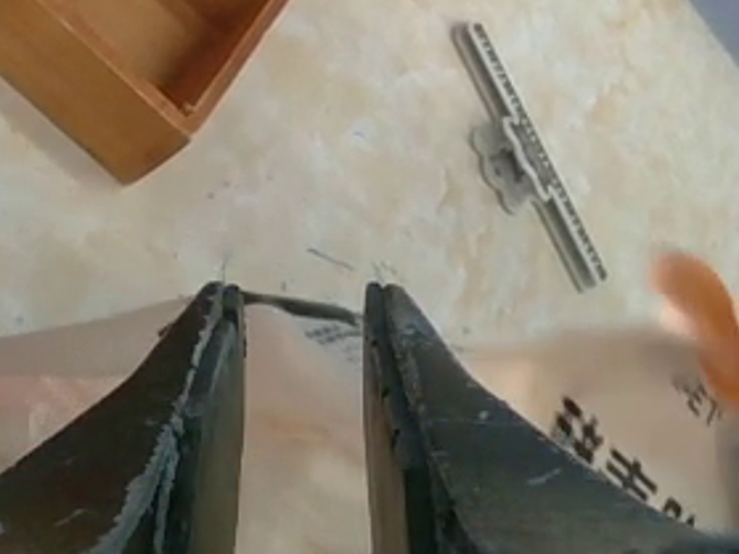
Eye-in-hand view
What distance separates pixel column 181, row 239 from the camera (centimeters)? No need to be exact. I'd say 44 cm.
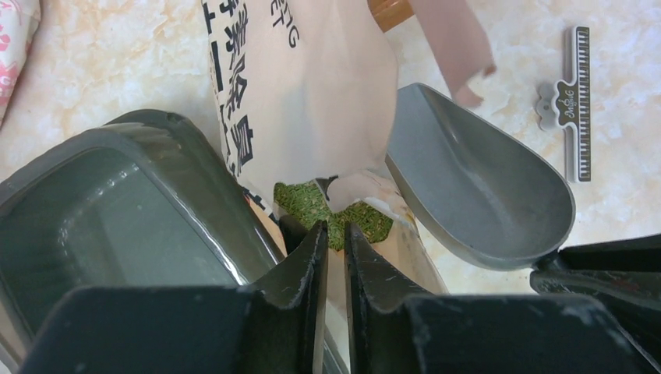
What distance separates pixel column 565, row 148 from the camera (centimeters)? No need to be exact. I'd say 32 cm.
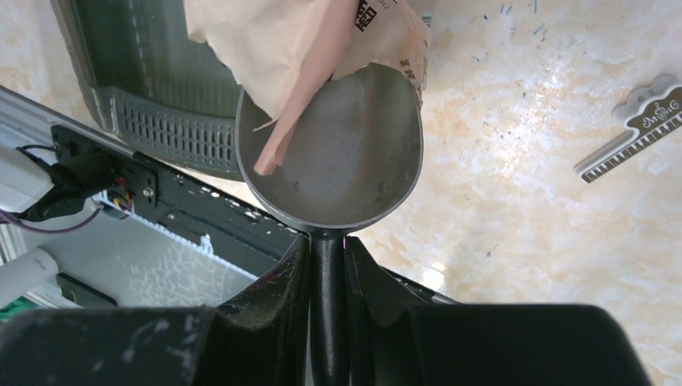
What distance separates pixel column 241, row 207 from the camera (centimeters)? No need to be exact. I'd say 50 cm.
